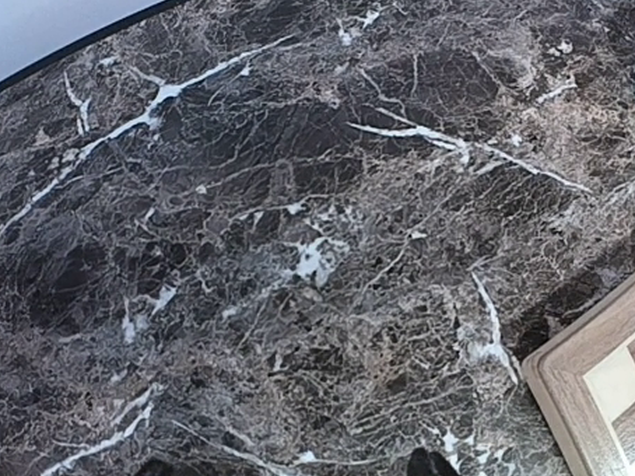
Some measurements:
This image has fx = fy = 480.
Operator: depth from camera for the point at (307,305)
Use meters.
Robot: about 0.272 meters
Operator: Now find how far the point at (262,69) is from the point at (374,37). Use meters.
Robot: about 0.087 meters
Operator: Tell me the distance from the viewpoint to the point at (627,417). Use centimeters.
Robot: about 21.5 centimeters
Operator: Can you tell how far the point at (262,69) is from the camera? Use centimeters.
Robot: about 32.5 centimeters
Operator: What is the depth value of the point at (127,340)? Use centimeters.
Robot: about 26.8 centimeters
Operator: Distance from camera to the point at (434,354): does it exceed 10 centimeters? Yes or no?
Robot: yes
